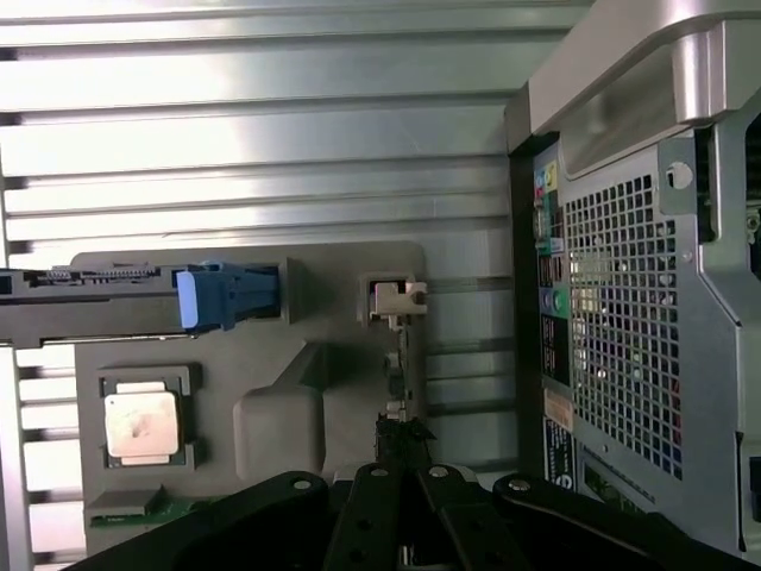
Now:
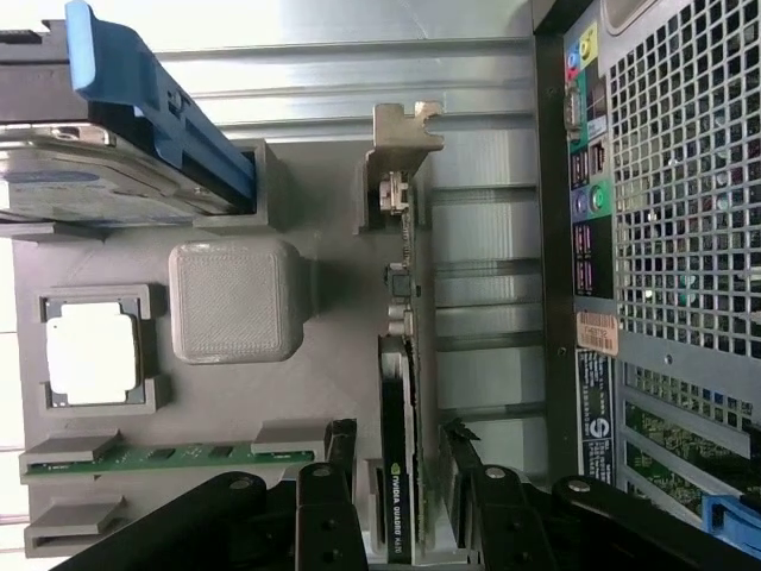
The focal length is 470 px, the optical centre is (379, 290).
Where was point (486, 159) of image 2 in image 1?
[470, 254]
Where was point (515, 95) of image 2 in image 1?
[493, 201]
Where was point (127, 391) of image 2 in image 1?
[171, 455]
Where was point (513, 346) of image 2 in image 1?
[491, 411]
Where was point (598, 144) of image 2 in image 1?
[558, 258]
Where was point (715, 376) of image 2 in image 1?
[633, 471]
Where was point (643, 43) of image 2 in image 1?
[587, 198]
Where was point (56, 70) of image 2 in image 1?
[164, 300]
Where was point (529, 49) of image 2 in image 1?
[505, 165]
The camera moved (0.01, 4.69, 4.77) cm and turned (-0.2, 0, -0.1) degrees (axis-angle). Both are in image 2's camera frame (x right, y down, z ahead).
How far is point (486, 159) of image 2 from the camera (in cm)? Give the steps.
Same point in image 1: (470, 254)
Lens distortion: small
With the camera's turn undone = (470, 254) rotated by (0.2, 0, 0.1) degrees = (470, 253)
Parallax in y = 253 − 159 = 94 px
Pixels from centre = 253 − 290 = -37 px
Depth = (focal length × move down − pixels from centre × move ahead) / parallax = (470 × 4.69 − (-37) × 4.77) / 94 = (2204.3 − (-176.49)) / 94 = 2380.79 / 94 = 25.3 cm
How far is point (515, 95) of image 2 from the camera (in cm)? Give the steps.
Same point in image 1: (493, 201)
Lens distortion: small
With the camera's turn undone = (493, 201) rotated by (0.2, 0, 0.1) degrees = (493, 199)
Parallax in y = 199 − 95 = 104 px
Pixels from centre = 199 − 290 = -91 px
Depth = (focal length × move down − pixels from centre × move ahead) / parallax = (470 × 4.69 − (-91) × 4.77) / 104 = (2204.3 − (-434.07)) / 104 = 2638.37 / 104 = 25.4 cm
